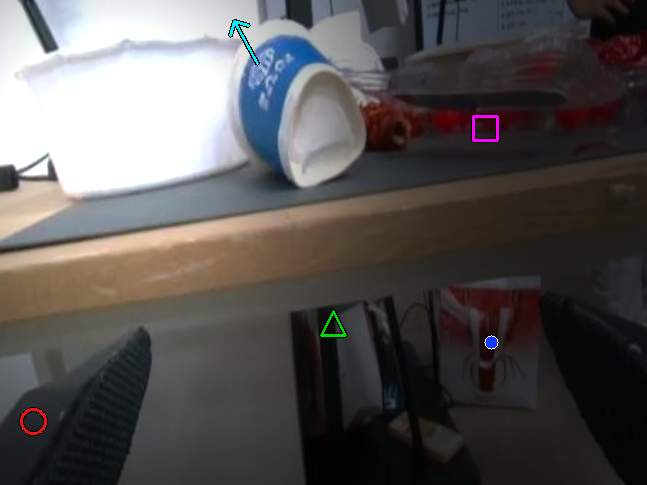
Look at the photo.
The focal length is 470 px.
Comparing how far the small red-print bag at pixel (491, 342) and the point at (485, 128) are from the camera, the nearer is the point at (485, 128).
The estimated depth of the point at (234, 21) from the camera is 0.785 meters.
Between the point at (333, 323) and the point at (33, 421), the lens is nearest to the point at (33, 421).
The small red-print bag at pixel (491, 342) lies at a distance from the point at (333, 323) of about 0.606 meters.
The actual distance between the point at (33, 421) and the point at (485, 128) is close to 0.353 meters.
